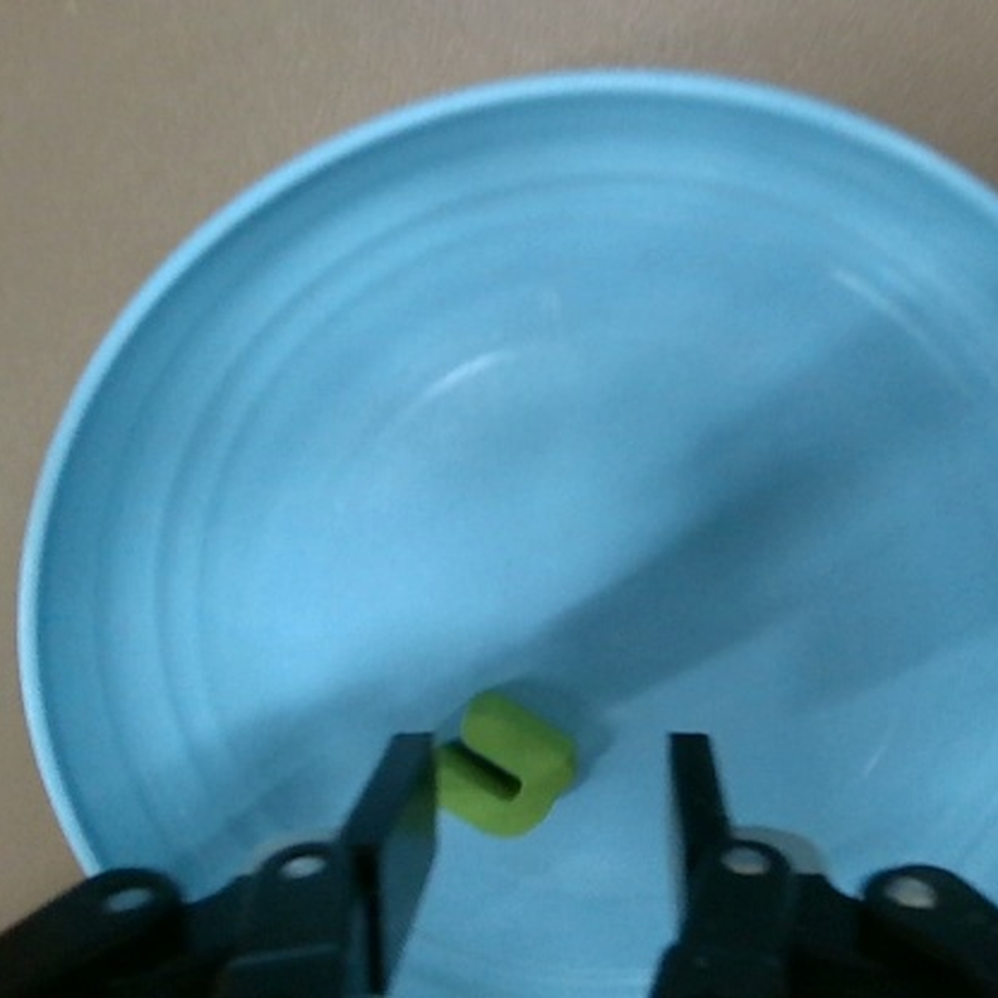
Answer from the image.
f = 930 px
Seen from the camera, the green letter at column 502, row 761 lies at a depth of 17.1 centimeters.
Seen from the camera, the blue plate at column 840, row 471 lies at a depth of 16.7 centimeters.
Side to side, the width of the green letter at column 502, row 761 is about 2.1 centimeters.
Measured point to point, the blue plate at column 840, row 471 and the green letter at column 502, row 761 are 8.2 centimeters apart.
